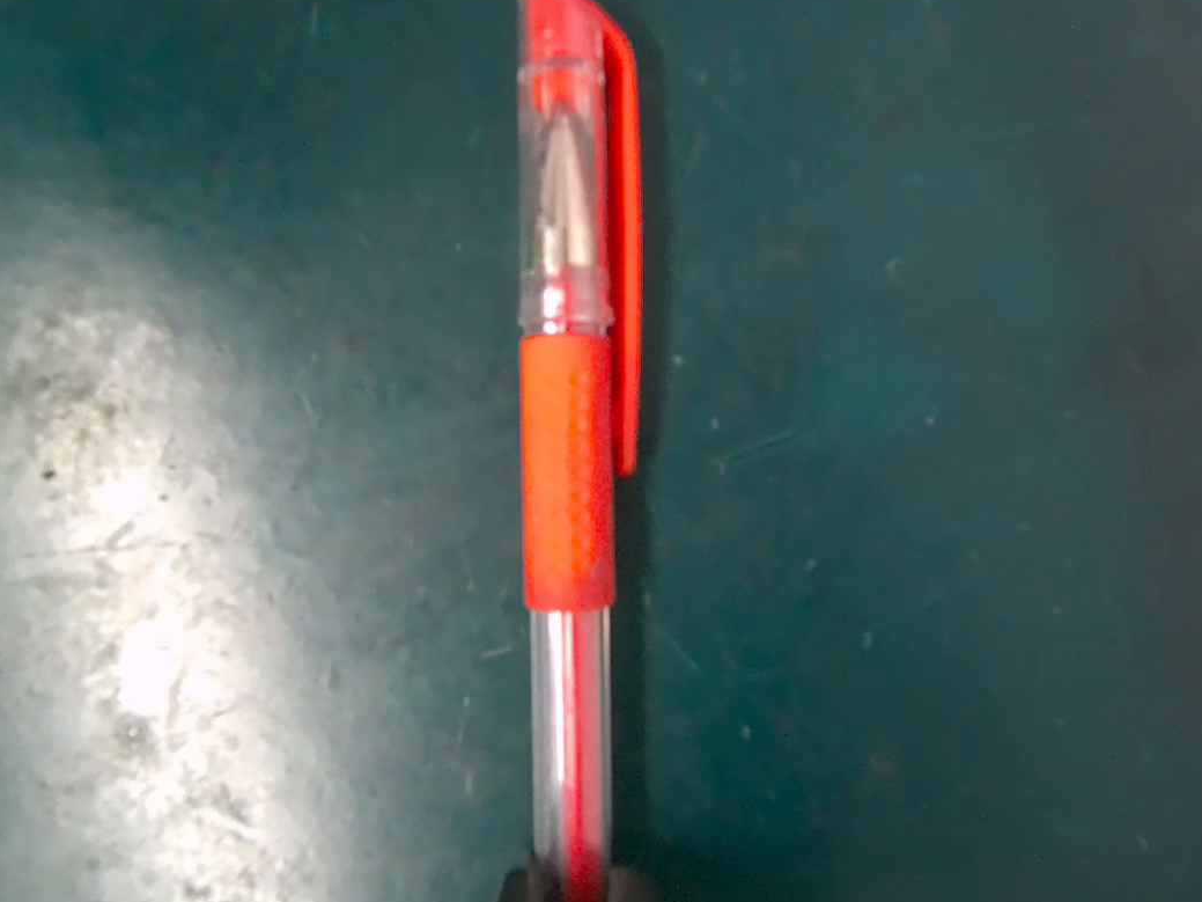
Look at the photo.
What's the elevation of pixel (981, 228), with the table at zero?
0 millimetres

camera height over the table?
99 millimetres

